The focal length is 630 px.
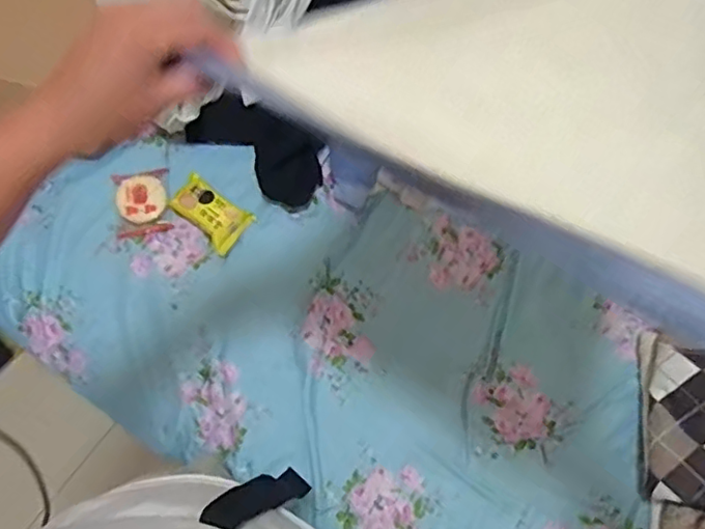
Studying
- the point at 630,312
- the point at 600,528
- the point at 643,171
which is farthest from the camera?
the point at 630,312

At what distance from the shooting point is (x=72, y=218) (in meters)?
0.93

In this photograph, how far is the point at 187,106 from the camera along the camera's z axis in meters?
0.87

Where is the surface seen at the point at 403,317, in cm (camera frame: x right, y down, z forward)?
(7.4, 7.7, 90.3)

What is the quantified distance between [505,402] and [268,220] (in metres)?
0.42

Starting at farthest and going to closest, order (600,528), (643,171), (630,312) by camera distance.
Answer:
(630,312)
(600,528)
(643,171)

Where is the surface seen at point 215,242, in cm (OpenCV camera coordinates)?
(-19.6, -3.2, 89.7)

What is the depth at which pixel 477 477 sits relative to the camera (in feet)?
2.74

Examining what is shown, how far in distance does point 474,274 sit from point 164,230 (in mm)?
460

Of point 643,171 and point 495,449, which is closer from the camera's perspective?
point 643,171

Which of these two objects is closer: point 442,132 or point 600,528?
point 442,132

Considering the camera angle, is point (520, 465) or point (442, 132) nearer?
point (442, 132)

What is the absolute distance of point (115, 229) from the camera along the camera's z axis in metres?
0.92

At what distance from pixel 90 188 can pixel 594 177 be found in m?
0.78

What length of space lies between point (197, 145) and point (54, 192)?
0.22 meters

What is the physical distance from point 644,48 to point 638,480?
61.8 cm

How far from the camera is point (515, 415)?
2.812 feet

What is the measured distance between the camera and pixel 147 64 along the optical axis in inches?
13.17

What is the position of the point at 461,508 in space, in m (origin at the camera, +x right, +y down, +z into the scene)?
(0.143, 0.319, 0.821)

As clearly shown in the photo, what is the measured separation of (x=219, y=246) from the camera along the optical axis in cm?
90.0

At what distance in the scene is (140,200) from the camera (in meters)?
0.92

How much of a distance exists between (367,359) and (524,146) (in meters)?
0.54

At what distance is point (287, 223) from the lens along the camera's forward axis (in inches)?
36.47
